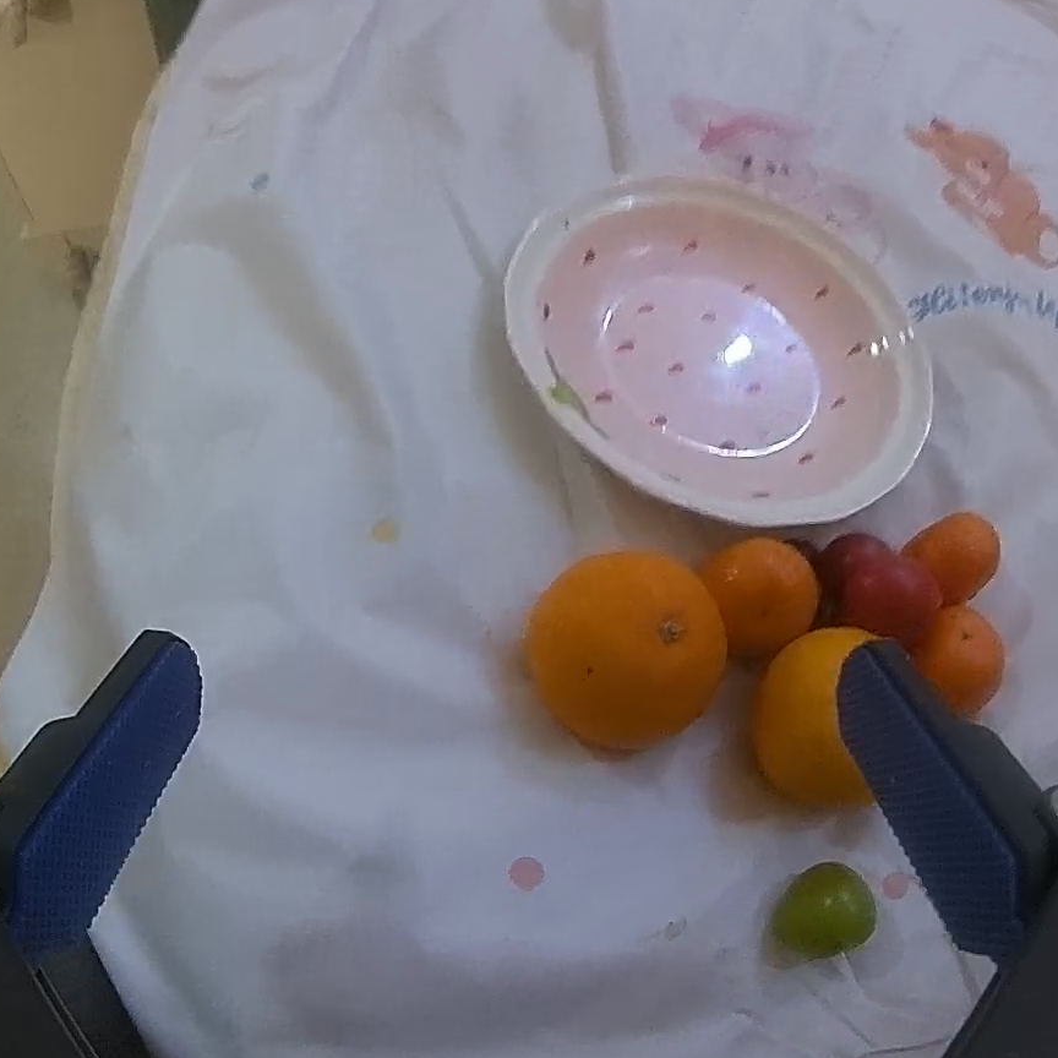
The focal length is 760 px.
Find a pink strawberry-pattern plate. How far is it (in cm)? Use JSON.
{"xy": [698, 333], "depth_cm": 34.5}
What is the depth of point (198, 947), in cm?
16.5
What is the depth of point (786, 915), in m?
0.183
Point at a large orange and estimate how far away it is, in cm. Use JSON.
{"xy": [623, 637], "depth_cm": 21.3}
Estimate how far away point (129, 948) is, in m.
0.161
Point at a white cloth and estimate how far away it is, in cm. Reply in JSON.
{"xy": [317, 472], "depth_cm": 26.2}
